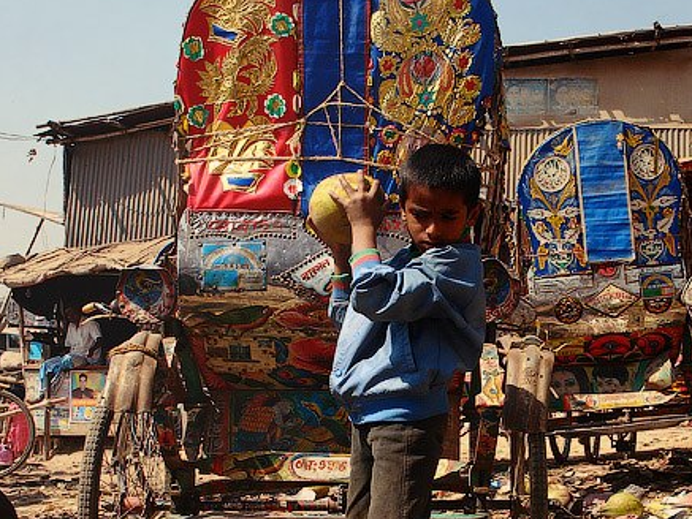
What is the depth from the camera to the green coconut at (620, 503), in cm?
660.2
